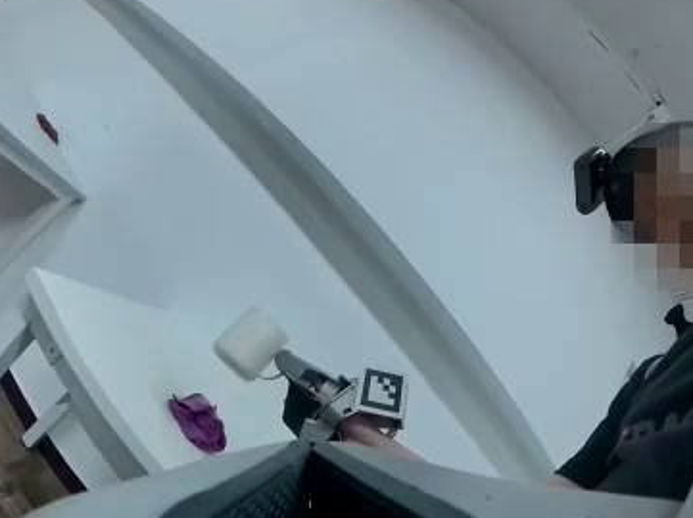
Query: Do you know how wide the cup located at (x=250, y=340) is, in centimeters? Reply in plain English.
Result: Width-wise, the cup located at (x=250, y=340) comes in at 9.0 cm.
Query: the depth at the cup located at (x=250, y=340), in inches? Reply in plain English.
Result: The depth of the cup located at (x=250, y=340) is 16.4 in.
